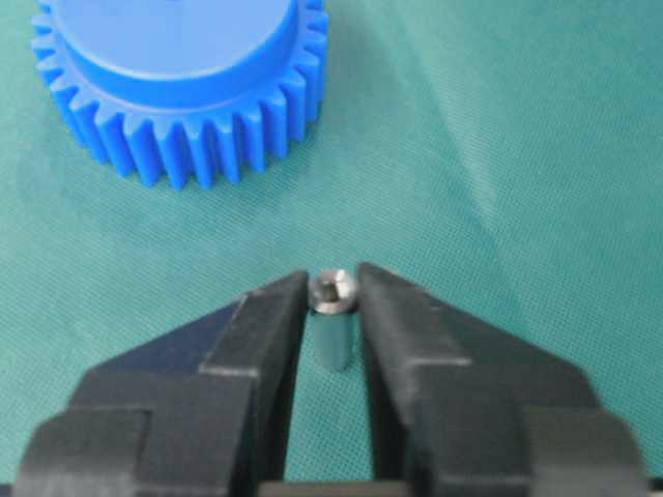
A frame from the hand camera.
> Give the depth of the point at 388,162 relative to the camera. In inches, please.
8.9 inches.
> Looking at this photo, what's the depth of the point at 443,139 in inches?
9.1 inches.
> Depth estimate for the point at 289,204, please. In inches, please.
8.6 inches.
